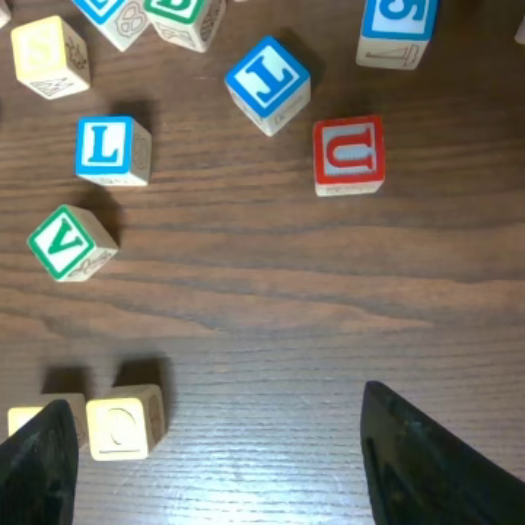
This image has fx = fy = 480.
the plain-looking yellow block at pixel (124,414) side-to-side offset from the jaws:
40 mm left
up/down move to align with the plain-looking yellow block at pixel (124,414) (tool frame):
94 mm down
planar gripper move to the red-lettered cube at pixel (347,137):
63 mm right and 33 mm up
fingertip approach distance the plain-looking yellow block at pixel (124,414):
107 mm
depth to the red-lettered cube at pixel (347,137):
213 mm
